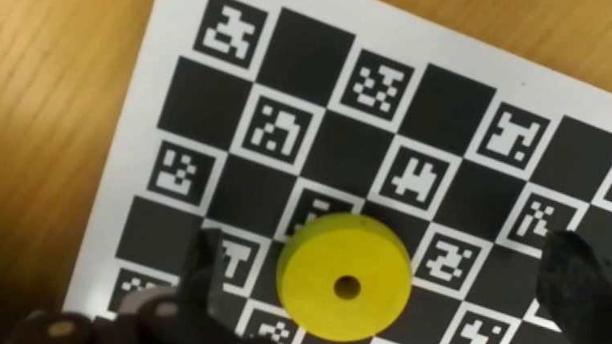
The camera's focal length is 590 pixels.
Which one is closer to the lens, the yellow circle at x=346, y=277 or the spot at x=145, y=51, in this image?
The spot at x=145, y=51.

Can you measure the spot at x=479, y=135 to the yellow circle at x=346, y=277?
Approx. 0.053 meters.

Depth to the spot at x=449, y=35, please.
Approx. 0.152 meters.

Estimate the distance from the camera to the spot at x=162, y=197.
Approx. 0.160 meters.

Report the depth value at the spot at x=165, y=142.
Approx. 0.155 meters.

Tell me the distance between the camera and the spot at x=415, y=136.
Approx. 0.160 meters.

